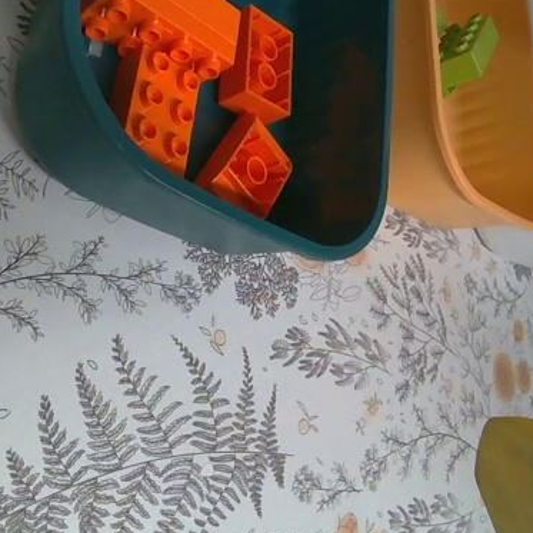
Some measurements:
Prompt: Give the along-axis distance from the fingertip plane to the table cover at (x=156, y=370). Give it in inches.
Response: 4.6

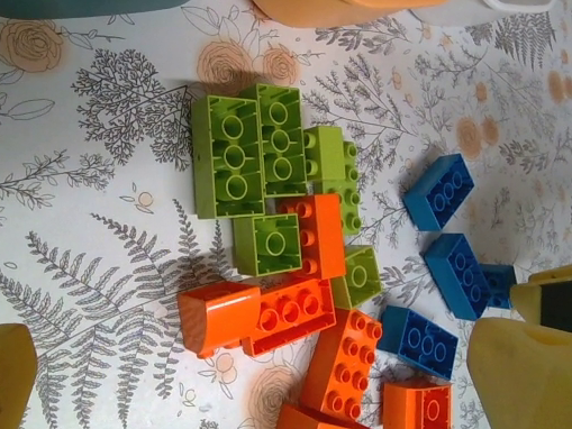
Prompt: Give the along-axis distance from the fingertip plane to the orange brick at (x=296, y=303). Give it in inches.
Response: 5.1

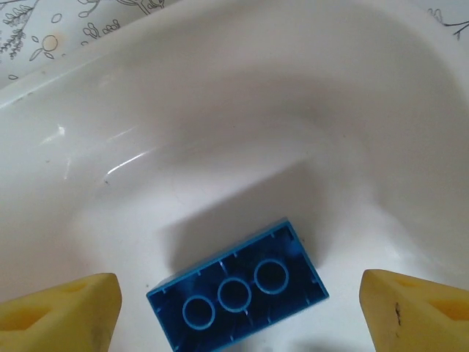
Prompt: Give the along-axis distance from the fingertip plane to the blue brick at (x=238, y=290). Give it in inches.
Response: 0.6

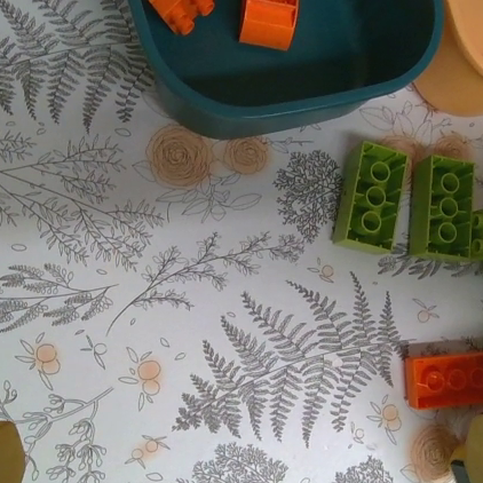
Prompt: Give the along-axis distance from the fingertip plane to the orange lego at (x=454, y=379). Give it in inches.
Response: 6.2

